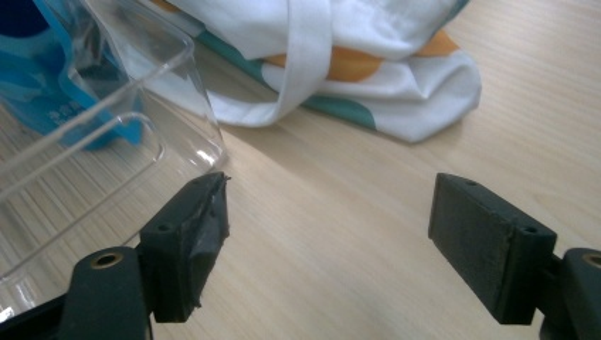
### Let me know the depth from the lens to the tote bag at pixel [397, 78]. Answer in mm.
about 185 millimeters

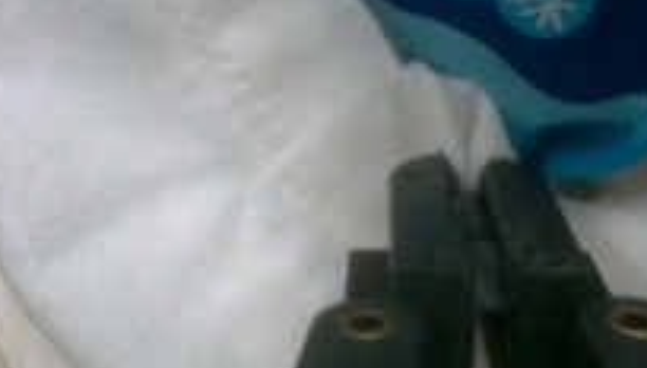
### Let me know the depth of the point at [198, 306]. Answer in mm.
about 128 millimeters

